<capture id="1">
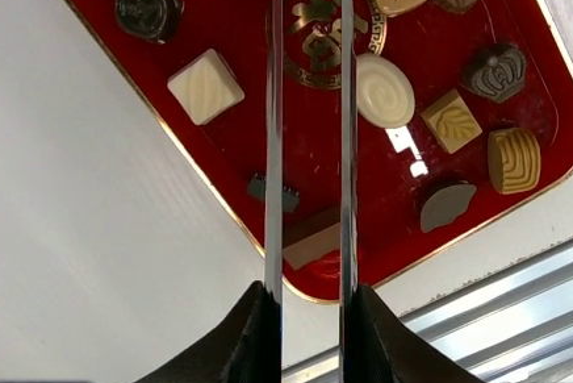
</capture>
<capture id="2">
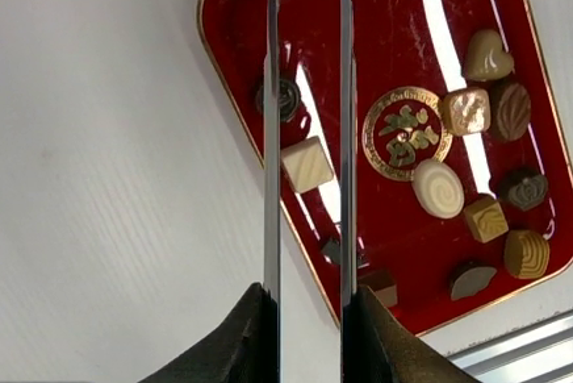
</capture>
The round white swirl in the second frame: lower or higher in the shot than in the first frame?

lower

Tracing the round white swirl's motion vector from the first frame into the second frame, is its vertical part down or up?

down

